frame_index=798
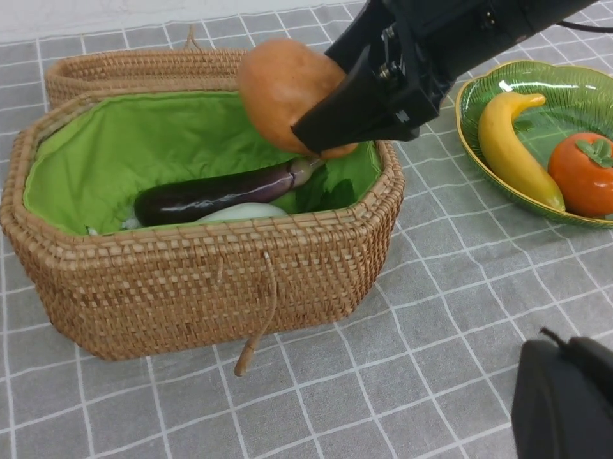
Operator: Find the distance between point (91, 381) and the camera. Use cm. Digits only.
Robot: 44.0
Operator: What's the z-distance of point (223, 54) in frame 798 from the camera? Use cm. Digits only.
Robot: 62.5
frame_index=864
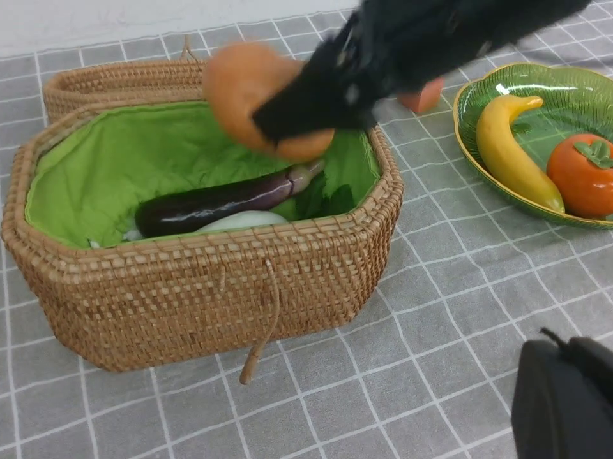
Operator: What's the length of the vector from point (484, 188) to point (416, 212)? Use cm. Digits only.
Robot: 8.7
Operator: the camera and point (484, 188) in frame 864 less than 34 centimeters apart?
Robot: No
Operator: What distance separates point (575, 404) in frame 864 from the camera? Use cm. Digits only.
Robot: 9.0
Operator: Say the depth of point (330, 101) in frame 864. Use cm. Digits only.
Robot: 32.1
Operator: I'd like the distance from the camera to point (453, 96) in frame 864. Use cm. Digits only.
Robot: 72.6
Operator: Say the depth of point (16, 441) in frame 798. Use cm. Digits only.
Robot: 41.1
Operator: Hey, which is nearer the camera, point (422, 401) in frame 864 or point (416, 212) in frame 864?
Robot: point (422, 401) in frame 864
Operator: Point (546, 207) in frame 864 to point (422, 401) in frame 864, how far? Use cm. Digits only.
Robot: 22.9
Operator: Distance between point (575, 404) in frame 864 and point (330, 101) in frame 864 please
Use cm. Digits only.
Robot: 25.3
